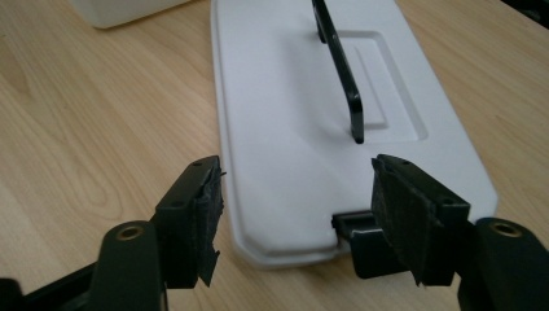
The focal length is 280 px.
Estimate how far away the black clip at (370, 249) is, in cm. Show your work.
True size ~ 3.4 cm
Endpoints: (353, 213), (383, 275)
Size in the image = sqrt((383 - 353)**2 + (275 - 213)**2) = 69 px
Depth = focal length * true size / size in the image = 280 * 3.4 / 69 = 13.8 cm
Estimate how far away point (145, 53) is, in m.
0.230
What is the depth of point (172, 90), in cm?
21.8
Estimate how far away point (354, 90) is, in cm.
15.8
